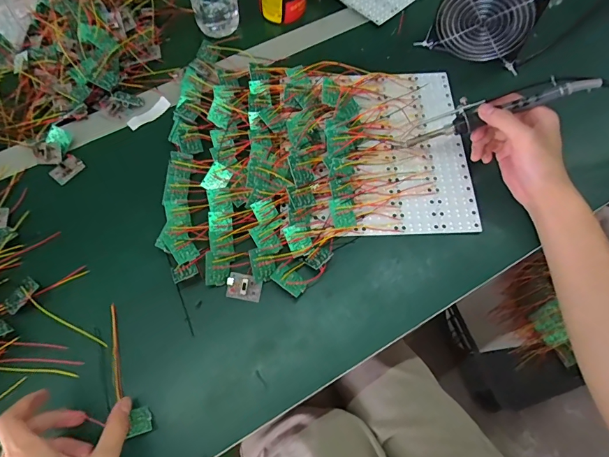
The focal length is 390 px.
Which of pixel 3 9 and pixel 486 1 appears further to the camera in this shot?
pixel 3 9

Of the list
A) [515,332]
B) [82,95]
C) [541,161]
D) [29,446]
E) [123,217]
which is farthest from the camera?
[515,332]

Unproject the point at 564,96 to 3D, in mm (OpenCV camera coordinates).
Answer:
(278, -141, 421)

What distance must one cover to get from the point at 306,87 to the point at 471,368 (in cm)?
88.9

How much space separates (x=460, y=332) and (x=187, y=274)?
2.806 ft

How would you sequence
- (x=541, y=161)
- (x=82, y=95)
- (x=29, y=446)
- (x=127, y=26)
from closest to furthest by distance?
(x=29, y=446) → (x=541, y=161) → (x=82, y=95) → (x=127, y=26)

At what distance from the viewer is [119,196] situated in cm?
47.3

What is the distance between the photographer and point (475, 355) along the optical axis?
1.02 metres

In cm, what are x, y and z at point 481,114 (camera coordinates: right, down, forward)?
(19.5, -12.5, 43.4)

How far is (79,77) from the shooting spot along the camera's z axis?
1.692ft

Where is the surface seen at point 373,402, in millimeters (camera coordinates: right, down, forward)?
(89, 222, 503)

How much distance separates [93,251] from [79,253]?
0.01 metres

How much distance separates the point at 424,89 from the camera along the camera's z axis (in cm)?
53.3

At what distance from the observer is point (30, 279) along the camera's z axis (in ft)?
1.36

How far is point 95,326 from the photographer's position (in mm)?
404

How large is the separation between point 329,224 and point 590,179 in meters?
0.42

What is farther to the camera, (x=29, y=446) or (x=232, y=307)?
(x=232, y=307)

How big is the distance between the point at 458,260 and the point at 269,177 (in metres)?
0.23

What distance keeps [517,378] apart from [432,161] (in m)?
0.86

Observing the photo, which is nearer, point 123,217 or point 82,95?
point 123,217

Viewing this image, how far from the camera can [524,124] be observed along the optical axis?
413mm

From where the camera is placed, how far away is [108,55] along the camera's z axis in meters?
0.54

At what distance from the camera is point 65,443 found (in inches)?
13.69
